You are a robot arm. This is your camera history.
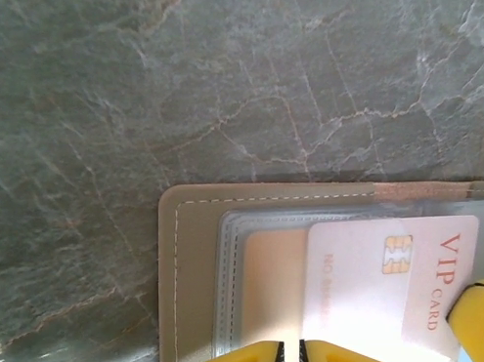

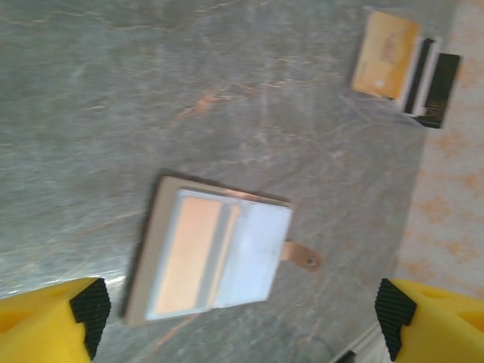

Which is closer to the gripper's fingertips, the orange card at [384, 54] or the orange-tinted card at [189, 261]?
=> Closer one's the orange-tinted card.
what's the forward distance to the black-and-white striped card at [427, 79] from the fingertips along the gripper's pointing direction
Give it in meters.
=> The black-and-white striped card at [427, 79] is 0.297 m ahead.
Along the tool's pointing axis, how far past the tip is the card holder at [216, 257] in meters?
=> Looks like 0.116 m.
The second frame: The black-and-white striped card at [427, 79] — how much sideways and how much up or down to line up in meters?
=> 0.216 m right and 0.030 m up.
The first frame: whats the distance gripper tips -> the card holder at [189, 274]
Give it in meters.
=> Around 0.032 m, I'd say.
